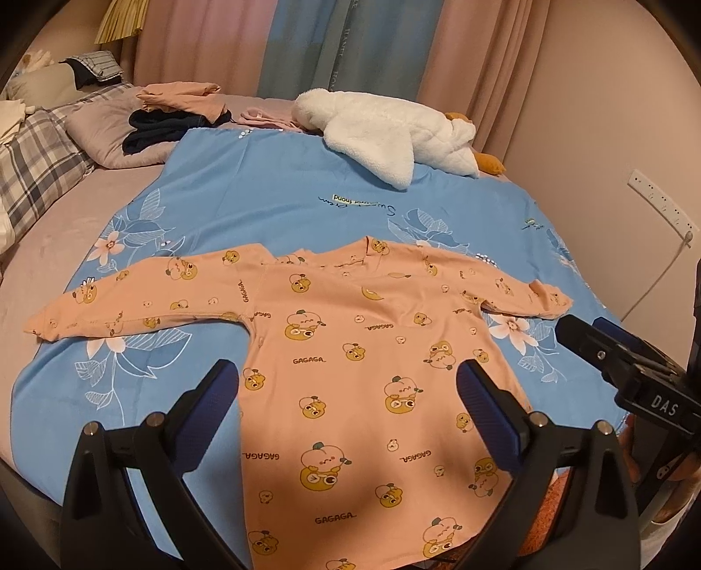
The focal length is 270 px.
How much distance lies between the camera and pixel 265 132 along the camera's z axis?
588 millimetres

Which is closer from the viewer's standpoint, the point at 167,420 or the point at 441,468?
the point at 167,420

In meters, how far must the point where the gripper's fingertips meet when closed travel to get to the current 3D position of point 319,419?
0.14

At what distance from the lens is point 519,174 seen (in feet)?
4.26

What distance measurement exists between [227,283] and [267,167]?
14.33 inches

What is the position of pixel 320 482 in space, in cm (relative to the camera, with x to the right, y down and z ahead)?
(-2.6, 16.8, 18.6)

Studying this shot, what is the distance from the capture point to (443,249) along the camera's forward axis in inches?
19.83

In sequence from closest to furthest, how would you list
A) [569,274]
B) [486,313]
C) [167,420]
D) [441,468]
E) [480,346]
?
[167,420] → [441,468] → [480,346] → [486,313] → [569,274]

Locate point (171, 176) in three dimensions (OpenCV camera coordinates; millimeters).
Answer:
(-408, -250, 474)

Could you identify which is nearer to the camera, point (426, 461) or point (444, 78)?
point (426, 461)

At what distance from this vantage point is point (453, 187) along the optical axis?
2.202 feet

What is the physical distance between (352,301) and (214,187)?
1.305ft

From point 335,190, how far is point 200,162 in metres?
0.33

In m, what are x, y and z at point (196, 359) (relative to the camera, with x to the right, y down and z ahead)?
(-0.165, 0.077, 0.247)

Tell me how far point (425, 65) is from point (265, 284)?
1.44 meters

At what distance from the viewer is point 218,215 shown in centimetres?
43.2

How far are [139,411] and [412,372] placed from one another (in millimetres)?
301

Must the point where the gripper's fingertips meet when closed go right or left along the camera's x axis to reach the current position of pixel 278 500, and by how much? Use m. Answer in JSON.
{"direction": "left", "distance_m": 0.060}

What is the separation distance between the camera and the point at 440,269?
1.485 feet

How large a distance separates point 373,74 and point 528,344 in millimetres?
1357

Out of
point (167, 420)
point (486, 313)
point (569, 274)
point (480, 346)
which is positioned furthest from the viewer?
point (569, 274)

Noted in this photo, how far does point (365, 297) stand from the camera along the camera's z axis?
34.4cm

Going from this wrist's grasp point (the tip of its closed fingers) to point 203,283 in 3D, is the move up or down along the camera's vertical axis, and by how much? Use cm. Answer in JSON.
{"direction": "up", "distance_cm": 4.0}

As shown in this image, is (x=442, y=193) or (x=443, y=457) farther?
(x=442, y=193)

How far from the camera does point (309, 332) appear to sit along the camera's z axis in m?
0.30

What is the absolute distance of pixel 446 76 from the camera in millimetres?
1031

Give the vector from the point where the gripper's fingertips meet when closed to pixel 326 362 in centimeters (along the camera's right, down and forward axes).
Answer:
(-2.7, 4.6, 15.0)
